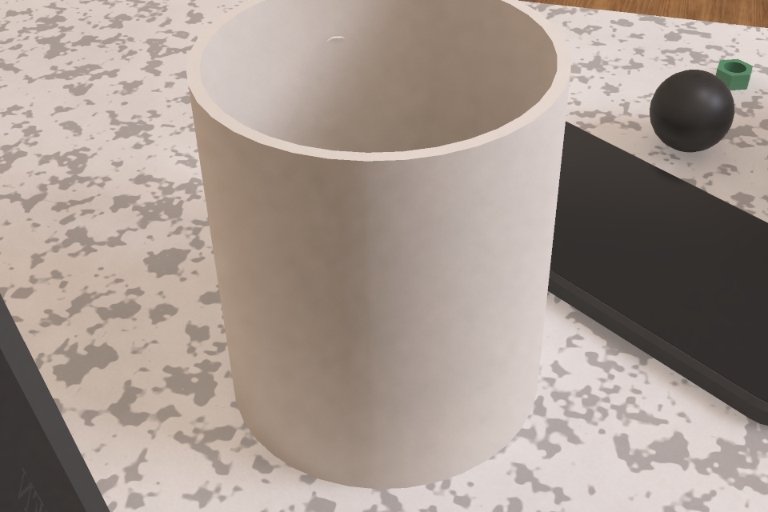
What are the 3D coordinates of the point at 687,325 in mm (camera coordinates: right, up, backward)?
(87, -20, -306)

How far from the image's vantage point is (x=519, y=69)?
0.878 feet

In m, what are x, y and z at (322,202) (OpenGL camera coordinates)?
(-0.013, 0.011, -0.217)

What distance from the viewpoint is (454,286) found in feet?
0.766

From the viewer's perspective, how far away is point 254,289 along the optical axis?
245mm

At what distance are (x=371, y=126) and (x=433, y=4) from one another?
0.042 meters

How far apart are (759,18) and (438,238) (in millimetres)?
2049

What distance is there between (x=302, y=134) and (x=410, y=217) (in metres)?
0.087

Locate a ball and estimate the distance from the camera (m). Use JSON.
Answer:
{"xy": [692, 110], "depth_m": 0.370}

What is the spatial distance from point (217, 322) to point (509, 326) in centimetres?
10.6

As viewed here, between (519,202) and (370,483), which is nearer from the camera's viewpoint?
(519,202)

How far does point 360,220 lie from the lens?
0.218 m

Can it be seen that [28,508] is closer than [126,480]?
Yes

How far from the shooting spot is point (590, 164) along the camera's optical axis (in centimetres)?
37.0

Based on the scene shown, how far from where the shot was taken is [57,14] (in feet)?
1.592

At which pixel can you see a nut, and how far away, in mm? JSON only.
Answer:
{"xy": [734, 74], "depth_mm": 420}

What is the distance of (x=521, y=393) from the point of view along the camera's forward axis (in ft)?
0.907

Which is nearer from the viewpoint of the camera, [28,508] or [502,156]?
[28,508]

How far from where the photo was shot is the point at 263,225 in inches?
9.01
